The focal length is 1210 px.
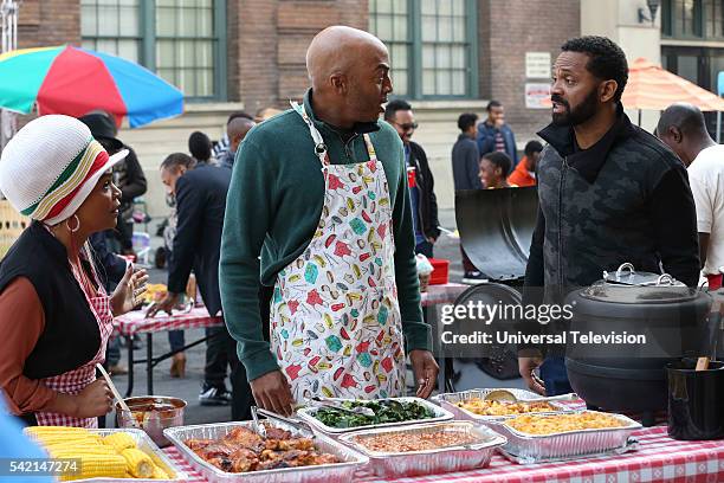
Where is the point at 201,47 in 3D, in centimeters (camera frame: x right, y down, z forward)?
(-255, -308, 1927)

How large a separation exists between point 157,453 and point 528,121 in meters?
19.5

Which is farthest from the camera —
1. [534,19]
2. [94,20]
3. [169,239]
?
[534,19]

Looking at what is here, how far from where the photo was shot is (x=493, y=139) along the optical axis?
16.4 meters

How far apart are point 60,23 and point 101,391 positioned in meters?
15.0

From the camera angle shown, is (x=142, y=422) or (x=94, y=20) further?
(x=94, y=20)

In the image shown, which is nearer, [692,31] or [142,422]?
[142,422]

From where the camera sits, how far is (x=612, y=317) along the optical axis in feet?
11.2

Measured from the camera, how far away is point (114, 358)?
9.14m

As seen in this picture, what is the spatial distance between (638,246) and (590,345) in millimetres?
612

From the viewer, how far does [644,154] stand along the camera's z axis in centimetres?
398

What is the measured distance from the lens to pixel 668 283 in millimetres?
3490

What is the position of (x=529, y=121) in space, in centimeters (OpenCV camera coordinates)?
(305, -219, 2208)

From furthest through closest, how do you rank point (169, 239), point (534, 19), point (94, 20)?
point (534, 19) → point (94, 20) → point (169, 239)

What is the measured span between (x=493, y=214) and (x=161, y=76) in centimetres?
1306

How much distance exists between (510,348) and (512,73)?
18.0 meters

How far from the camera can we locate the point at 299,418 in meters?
3.43

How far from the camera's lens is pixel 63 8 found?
17438 mm

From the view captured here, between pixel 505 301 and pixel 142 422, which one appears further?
pixel 505 301

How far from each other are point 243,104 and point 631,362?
1605 cm

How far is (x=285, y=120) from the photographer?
3.82 metres

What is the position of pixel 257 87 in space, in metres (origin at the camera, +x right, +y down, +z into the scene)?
(-1.67, -2.46, 19.30)

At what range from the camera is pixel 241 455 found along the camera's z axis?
9.94 feet
